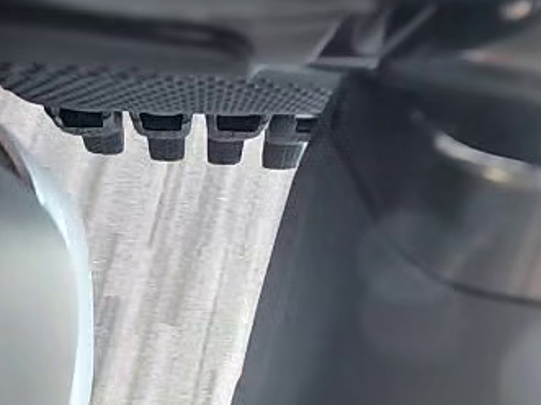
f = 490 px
(1) What is the depth value of pixel column 260, row 84, in centimeters? Digits only.
Solution: 7.1
(2) Tell me the distance from the viewpoint to pixel column 509, row 306. I need it in centimeters. Digits only.
Solution: 5.4
(3) At what distance from the camera does pixel column 450, row 53 appear, in centimeters? Digits only.
Solution: 5.2
(4) What's the distance from my viewpoint to pixel column 175, row 100, in centimeters? Digits only.
Solution: 8.1
(5) Taking 3cm as the threshold, is pixel column 352, row 286 beyond it from the camera? (yes/no)
Solution: yes
(6) i need the depth for pixel column 301, row 267
I need it in centimeters. Digits only.
Solution: 6.5
(7) Report the depth value at pixel column 312, row 343. I need it in centimeters. Digits only.
Solution: 6.3
(8) What is the true 3D distance from pixel column 301, row 267 to pixel column 509, row 306, in centimeters? Digits only.
Solution: 2.4
